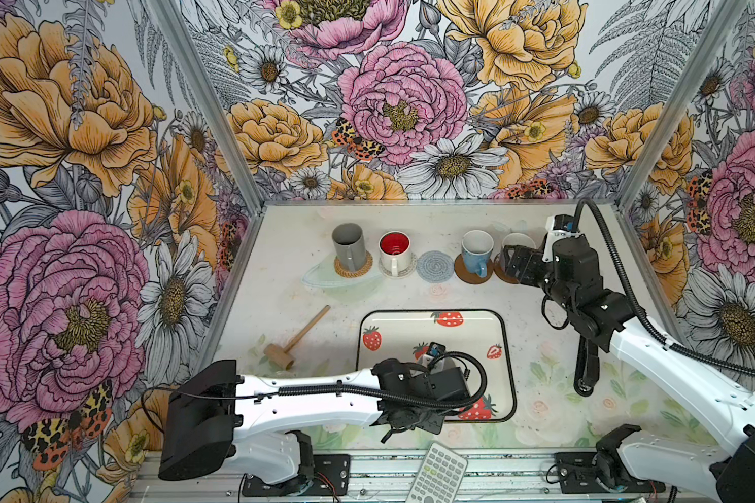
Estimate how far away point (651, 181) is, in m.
1.159
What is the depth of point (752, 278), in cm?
79.6
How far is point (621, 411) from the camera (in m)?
0.836
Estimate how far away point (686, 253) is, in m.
0.997
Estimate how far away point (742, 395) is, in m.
0.445
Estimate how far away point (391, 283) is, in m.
1.059
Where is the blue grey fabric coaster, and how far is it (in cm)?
(434, 266), 107.9 cm
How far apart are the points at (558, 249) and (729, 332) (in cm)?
55.2
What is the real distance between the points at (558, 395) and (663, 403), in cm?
23.1
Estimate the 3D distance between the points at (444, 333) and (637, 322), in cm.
49.2
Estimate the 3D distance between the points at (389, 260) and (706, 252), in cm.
77.5
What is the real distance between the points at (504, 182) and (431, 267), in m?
0.393
